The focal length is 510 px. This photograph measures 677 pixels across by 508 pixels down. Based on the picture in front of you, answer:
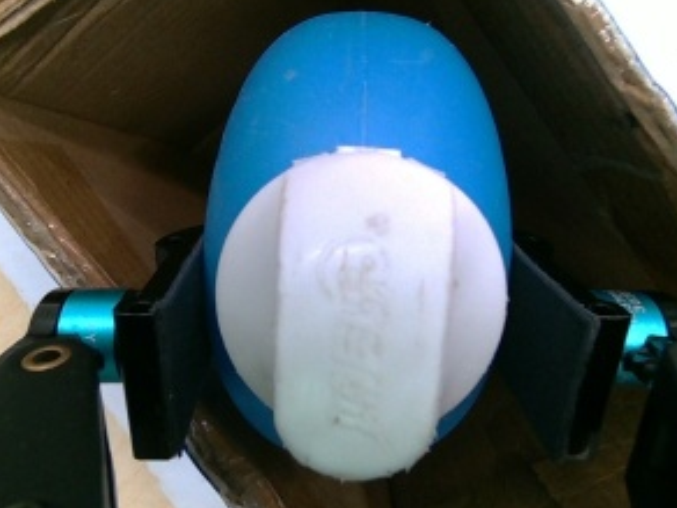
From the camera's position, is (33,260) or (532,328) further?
(33,260)

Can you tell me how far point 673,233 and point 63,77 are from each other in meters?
0.130

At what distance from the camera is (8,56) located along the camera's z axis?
0.290ft

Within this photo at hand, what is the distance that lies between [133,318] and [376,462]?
40mm

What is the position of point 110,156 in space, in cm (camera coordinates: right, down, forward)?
(-6.2, -2.7, 13.3)

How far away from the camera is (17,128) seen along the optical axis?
97mm

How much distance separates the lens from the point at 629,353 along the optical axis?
0.272 feet

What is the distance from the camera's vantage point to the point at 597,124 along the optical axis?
0.097 meters

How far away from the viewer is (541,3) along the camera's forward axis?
0.284ft

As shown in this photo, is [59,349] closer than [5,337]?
Yes

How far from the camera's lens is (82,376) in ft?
0.211

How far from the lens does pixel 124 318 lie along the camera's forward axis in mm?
72

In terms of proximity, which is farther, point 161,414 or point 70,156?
point 70,156

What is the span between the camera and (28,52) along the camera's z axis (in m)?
0.092

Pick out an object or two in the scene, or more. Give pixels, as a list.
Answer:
- bottle [358, 254]

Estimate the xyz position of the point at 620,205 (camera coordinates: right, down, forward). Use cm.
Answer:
(5.9, -1.0, 11.0)

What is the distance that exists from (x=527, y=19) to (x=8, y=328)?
293mm

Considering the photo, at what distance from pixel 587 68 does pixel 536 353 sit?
0.049 meters
